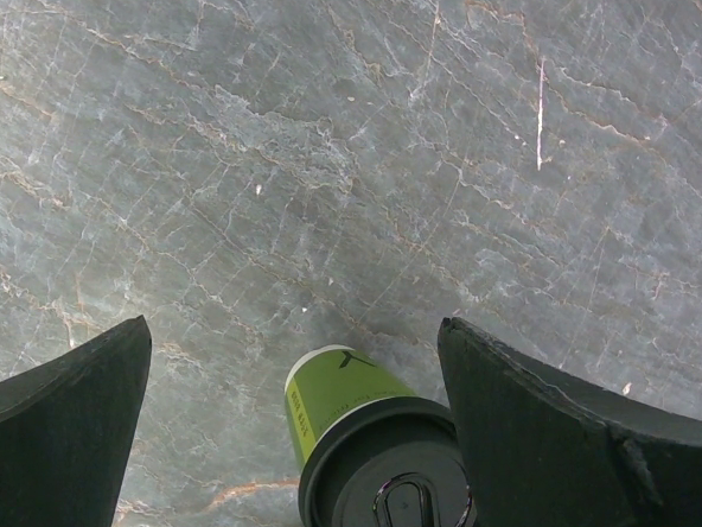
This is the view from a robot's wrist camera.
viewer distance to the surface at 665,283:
0.414 metres
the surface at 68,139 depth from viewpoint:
0.255 metres
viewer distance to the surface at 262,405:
0.326 metres
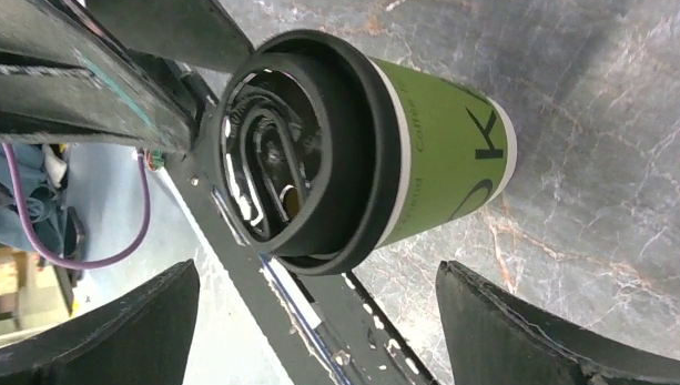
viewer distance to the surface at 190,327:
0.135 metres
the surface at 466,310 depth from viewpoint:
0.118 metres
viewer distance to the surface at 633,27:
0.195 metres
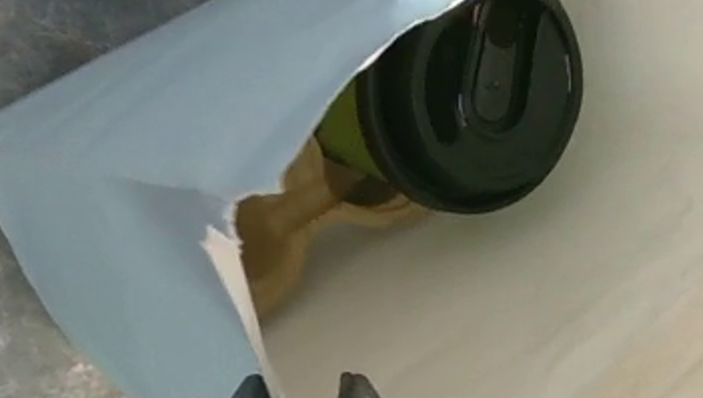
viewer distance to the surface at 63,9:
0.358 metres
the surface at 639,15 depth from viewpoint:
0.308 metres
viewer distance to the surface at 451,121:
0.294 metres
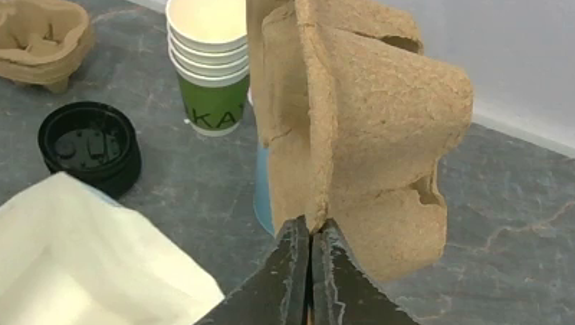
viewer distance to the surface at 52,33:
0.734 metres
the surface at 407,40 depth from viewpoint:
0.187 metres
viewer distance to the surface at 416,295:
0.614 metres
